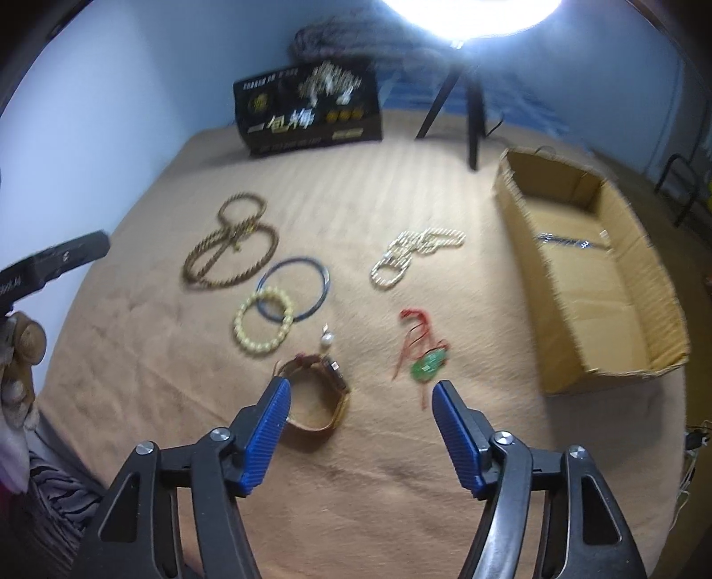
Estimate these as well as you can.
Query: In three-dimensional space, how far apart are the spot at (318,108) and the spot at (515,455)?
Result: I get 46.7 cm.
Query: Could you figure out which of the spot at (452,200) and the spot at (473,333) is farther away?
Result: That would be the spot at (452,200).
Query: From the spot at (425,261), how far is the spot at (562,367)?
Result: They're about 15.5 cm apart.
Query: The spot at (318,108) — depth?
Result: Its depth is about 34.2 cm.
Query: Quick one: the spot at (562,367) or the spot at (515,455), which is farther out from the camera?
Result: The spot at (562,367) is more distant.
